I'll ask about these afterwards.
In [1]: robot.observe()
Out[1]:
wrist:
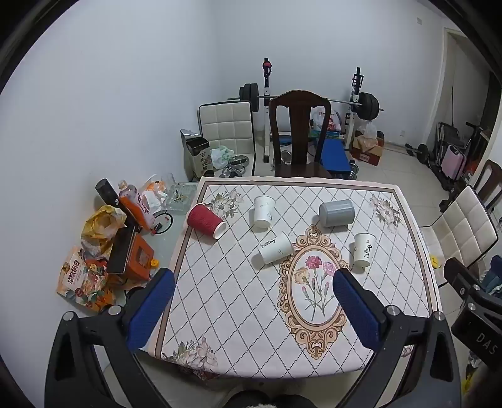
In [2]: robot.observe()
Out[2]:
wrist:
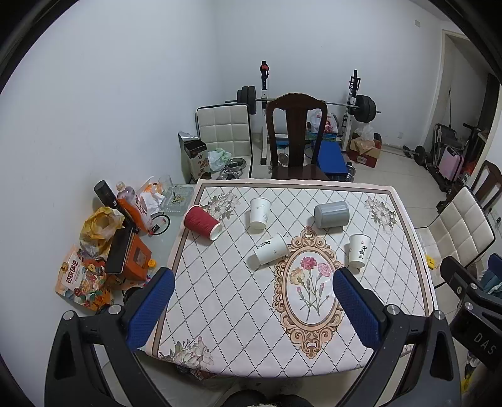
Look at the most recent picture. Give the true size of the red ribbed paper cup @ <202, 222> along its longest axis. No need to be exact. 0.12 m
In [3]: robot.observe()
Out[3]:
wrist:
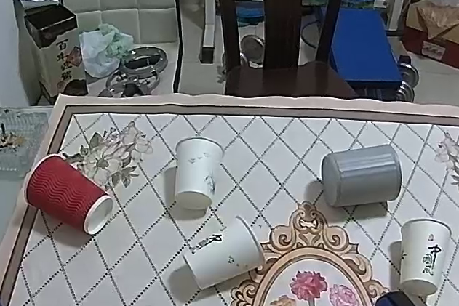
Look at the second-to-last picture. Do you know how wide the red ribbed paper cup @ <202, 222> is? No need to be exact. 0.07 m
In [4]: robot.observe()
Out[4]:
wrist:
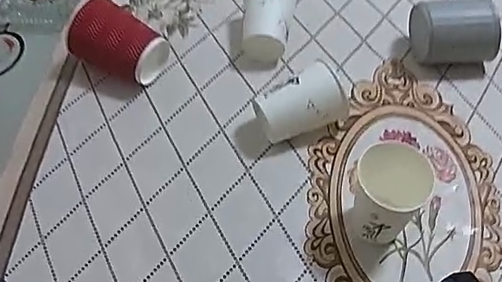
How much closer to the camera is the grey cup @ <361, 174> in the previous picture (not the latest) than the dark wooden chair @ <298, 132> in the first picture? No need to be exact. 0.57 m
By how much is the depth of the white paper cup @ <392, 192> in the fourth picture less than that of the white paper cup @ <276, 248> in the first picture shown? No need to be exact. 0.06 m
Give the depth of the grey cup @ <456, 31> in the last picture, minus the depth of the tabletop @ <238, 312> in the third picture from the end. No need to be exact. 0.12 m
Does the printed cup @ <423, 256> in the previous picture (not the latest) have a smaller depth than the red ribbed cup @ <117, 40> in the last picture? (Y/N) Y
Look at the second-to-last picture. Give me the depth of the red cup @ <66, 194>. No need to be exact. 0.54 m
